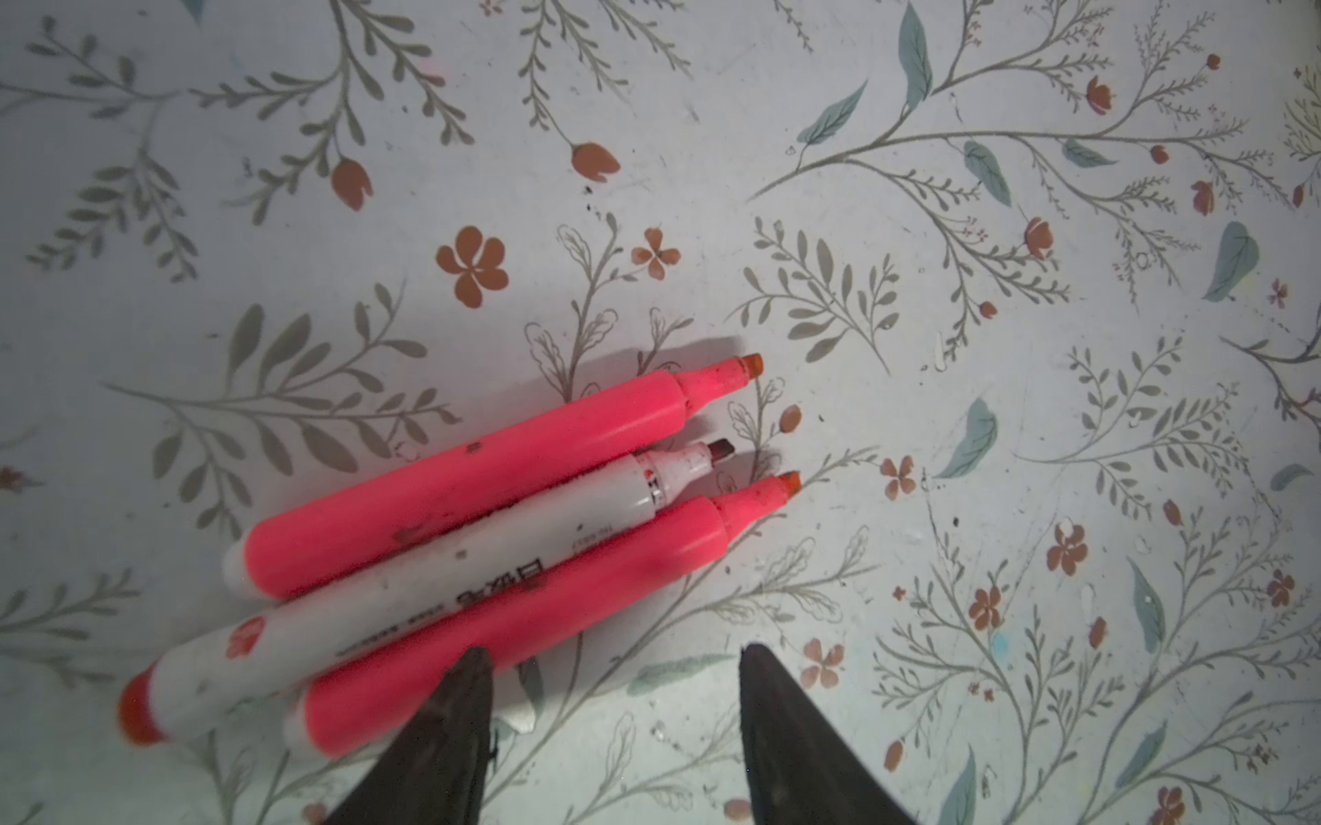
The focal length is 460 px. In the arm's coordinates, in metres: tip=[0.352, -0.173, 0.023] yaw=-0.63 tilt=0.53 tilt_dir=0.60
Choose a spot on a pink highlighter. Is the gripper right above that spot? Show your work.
Pink highlighter: at (323, 540)
Going straight down, the gripper lands at: (600, 626)
Offset right in the image ≈ -0.057 m
Offset up in the image ≈ 0.026 m
Image right, in the arm's axes = (cos(yaw), sin(yaw)) = (cos(-0.63), sin(-0.63)) = (0.808, -0.589)
Image up, in the arm's axes = (-sin(yaw), cos(yaw)) = (0.589, 0.808)
Move = offset right × image right + offset up × image up = -0.057 × (0.808, -0.589) + 0.026 × (0.589, 0.808) = (-0.031, 0.055) m
Goal = tip + move = (0.352, -0.173) + (-0.031, 0.055) = (0.321, -0.118) m
Distance to move = √((-0.031)² + 0.055²) = 0.063 m
Lined up (within 0.02 m)? 0.063 ≥ 0.02, so no
